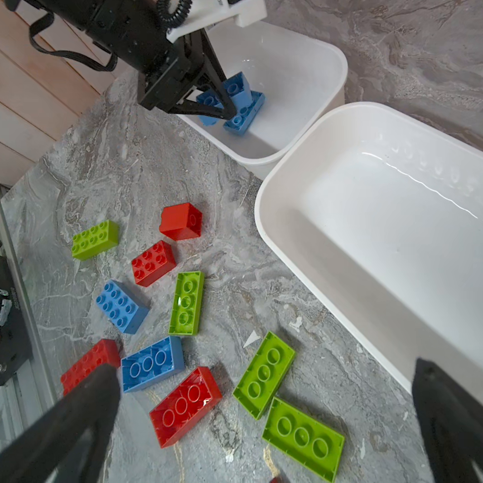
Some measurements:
What lateral offset do the fingertips have to make up to be aligned with the long red lego at (195, 397)? (Unit: metres)
Answer:
0.07 metres left
What lateral offset do the fingertips have to make up to be aligned with the lime green lego at (306, 440)? (Unit: metres)
Answer:
0.03 metres right
Does the green brick at (255, 389) lie on the left-hand or right-hand side of the gripper?
Answer:
left
